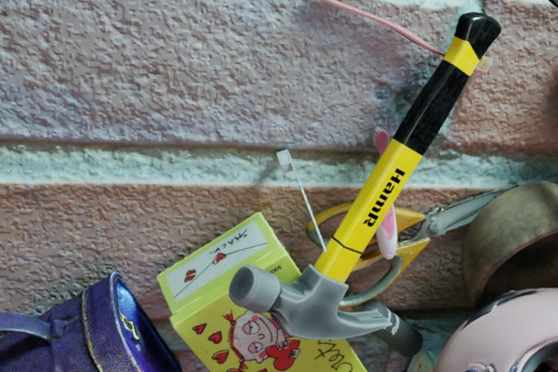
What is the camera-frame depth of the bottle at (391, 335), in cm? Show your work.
Edge pixels: (358, 305), (419, 351)
Real size across the view ≈ 7.8 cm
Size in pixels = sqrt((419 - 358)^2 + (351 - 305)^2) = 76 px
Focal length ≈ 990 px
Depth = focal length * real size / size in pixels = 990 * 7.8 / 76 = 101.6 cm
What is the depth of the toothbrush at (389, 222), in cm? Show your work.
Edge pixels: (385, 130), (387, 259)
Real size across the view ≈ 12.0 cm
Size in pixels = sqrt((387 - 385)^2 + (259 - 130)^2) = 129 px
Depth = focal length * real size / size in pixels = 990 * 12.0 / 129 = 92.1 cm
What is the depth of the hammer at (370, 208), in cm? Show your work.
Edge pixels: (498, 23), (246, 310)
Real size across the view ≈ 33.2 cm
Size in pixels = sqrt((498 - 246)^2 + (310 - 23)^2) = 382 px
Depth = focal length * real size / size in pixels = 990 * 33.2 / 382 = 86.0 cm
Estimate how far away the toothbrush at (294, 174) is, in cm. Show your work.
Edge pixels: (281, 149), (322, 249)
Real size across the view ≈ 8.8 cm
Size in pixels = sqrt((322 - 281)^2 + (249 - 149)^2) = 108 px
Depth = focal length * real size / size in pixels = 990 * 8.8 / 108 = 80.7 cm
